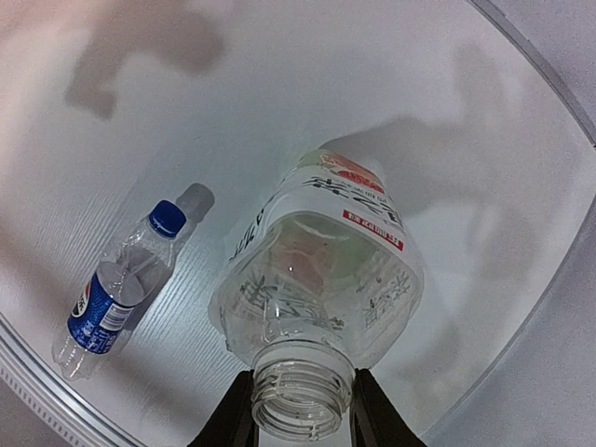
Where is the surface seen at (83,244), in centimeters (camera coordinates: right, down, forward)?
(-24.0, 2.4, 29.7)

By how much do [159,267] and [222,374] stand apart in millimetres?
134

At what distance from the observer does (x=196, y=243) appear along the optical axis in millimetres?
299

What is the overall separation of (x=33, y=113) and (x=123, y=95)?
0.473 feet

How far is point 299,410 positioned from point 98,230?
0.309 meters

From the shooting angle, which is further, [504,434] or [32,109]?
[32,109]

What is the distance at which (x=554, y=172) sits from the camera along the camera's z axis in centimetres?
30.1

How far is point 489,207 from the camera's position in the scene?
11.90 inches

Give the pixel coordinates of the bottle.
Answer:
(317,279)

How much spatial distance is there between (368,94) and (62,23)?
1.288 feet

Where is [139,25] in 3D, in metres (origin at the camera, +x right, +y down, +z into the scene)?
(-0.179, -0.220, 0.277)

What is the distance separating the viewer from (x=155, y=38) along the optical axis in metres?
0.279

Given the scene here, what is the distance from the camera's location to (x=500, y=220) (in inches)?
11.96

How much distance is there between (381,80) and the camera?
28.9 cm

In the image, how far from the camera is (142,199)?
0.966ft

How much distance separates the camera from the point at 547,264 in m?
0.311

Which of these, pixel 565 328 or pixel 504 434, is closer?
pixel 504 434
